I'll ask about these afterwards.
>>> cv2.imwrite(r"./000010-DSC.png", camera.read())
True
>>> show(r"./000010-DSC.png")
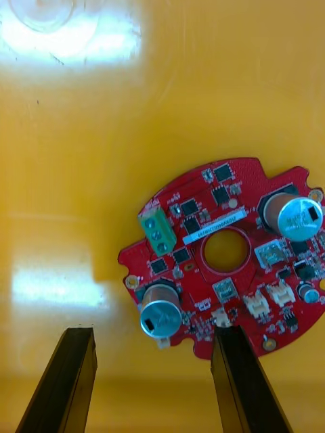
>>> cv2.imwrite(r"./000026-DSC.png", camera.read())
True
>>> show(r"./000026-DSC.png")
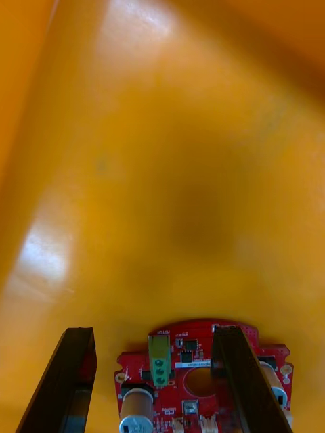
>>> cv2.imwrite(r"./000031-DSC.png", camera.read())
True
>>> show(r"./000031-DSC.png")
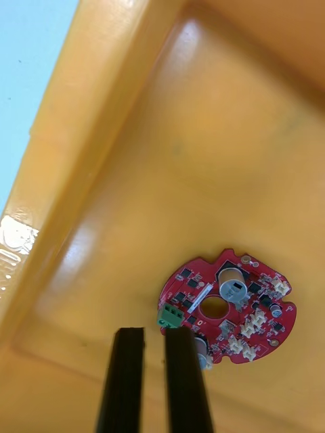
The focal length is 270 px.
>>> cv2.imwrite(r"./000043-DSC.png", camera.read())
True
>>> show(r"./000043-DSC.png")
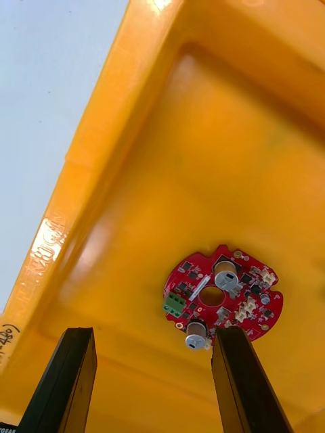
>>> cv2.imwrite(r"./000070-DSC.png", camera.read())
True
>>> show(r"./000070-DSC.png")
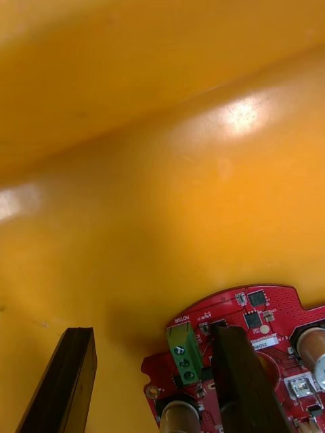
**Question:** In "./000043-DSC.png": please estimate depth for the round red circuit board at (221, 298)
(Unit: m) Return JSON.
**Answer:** {"result_m": 0.214}

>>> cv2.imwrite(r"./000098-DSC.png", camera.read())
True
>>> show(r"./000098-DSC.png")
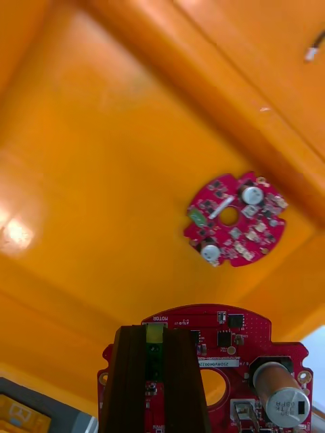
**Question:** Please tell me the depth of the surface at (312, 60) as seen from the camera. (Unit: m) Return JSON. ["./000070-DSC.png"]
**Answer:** {"result_m": 0.088}

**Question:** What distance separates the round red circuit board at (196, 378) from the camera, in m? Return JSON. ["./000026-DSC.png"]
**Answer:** {"result_m": 0.137}

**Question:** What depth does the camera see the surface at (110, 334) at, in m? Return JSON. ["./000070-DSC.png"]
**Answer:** {"result_m": 0.115}

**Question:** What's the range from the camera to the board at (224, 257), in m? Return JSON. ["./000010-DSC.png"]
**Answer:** {"result_m": 0.119}

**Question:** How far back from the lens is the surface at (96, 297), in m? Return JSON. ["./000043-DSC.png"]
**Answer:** {"result_m": 0.228}

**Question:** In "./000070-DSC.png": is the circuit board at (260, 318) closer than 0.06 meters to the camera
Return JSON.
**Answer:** {"result": false}

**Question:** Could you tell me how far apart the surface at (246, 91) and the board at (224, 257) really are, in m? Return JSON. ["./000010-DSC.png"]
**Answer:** {"result_m": 0.069}

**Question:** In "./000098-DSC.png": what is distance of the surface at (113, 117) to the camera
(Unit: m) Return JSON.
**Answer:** {"result_m": 0.216}

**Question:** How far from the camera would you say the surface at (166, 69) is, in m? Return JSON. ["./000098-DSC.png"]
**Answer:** {"result_m": 0.197}

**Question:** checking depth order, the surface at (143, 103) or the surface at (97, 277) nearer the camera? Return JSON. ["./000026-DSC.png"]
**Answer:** {"result": "surface at (143, 103)"}

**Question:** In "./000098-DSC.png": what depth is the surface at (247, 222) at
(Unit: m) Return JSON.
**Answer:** {"result_m": 0.247}

